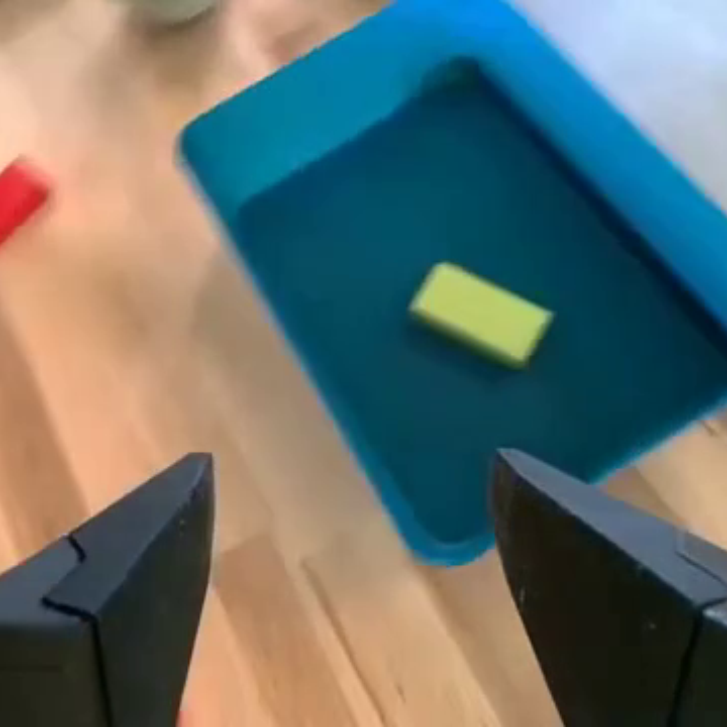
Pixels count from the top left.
If the robot collected items in top-down order as shown in the photo, which of the yellow-green block near (471, 309) or the red bar block near (13, 198) would be collected later? the yellow-green block
If a scanner swept across the photo starting from its left edge, which would it reach first, the red bar block near (13, 198) or the yellow-green block near (471, 309)? the red bar block
Would the centre of the photo get closer to the red bar block near (13, 198) if the red bar block near (13, 198) were nudged slightly rightward? yes
If the gripper must avoid moving toward the yellow-green block near (471, 309), should it shift left or right in the camera image? left
